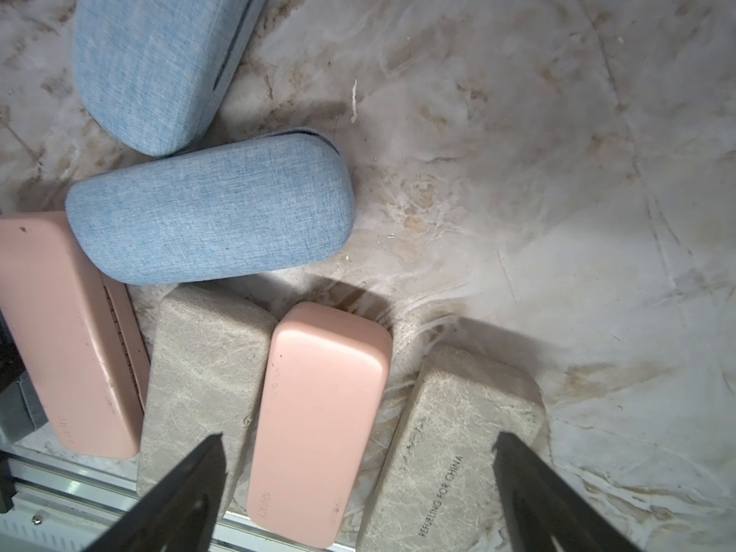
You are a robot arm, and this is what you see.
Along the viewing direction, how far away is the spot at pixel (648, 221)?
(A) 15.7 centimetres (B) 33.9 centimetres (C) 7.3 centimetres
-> A
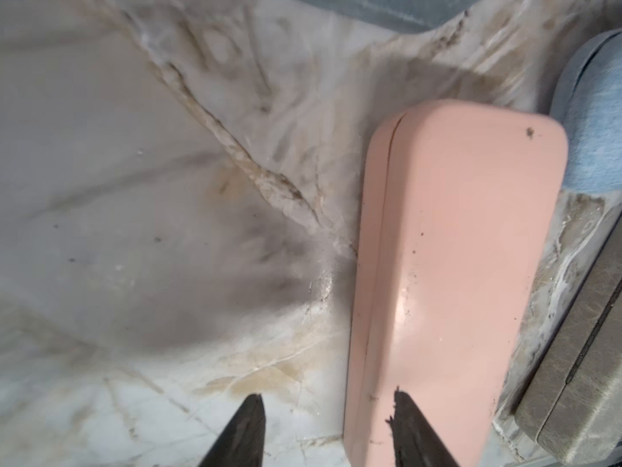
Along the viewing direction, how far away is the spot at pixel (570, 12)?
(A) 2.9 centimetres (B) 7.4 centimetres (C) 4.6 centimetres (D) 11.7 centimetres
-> D
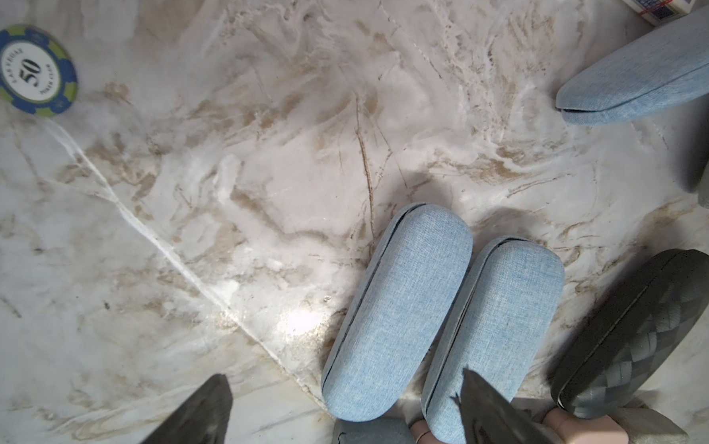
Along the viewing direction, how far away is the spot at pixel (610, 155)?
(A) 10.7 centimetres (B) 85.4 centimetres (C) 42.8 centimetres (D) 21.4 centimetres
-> D
